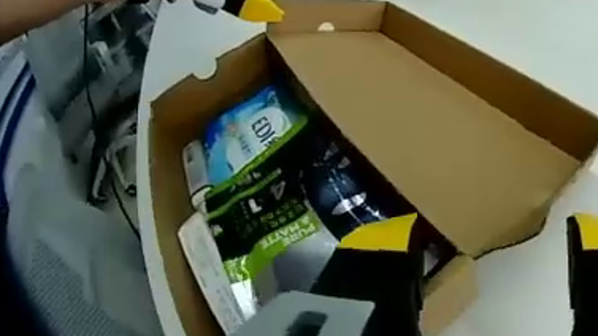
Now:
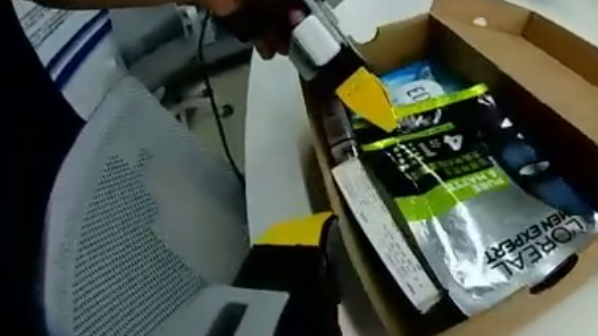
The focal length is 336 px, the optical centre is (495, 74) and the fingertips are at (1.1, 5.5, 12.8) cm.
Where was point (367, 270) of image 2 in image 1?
out of view
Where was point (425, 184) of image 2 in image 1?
[250, 242]
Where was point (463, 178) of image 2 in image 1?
[278, 231]
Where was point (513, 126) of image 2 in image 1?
[334, 158]
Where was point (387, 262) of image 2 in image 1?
[224, 329]
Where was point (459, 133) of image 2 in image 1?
[282, 180]
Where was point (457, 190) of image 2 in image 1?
[270, 247]
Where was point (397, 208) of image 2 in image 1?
[226, 271]
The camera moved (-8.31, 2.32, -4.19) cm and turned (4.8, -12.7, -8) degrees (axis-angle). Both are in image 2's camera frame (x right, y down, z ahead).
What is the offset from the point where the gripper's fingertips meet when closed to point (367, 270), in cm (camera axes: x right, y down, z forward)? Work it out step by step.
In image 1: out of view, so can't triangulate
Depth by eye ≈ 14.5 cm
Right of the camera ≈ -6.7 cm
Down from the camera ≈ 10.3 cm
Offset = (right, down, depth) − fingertips = (-6.7, 10.3, 14.5) − (1.1, 5.5, 12.8) = (-7.8, 4.8, 1.7) cm
Between the fingers? no
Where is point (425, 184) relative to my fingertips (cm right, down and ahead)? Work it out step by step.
In image 1: (250, 242)
Lens distortion: too large to triangulate
Depth by eye ≈ 20.8 cm
Right of the camera ≈ -4.5 cm
Down from the camera ≈ 7.2 cm
Offset = (right, down, depth) − fingertips = (-4.5, 7.2, 20.8) − (1.1, 5.5, 12.8) = (-5.6, 1.7, 8.0) cm
Between the fingers? no
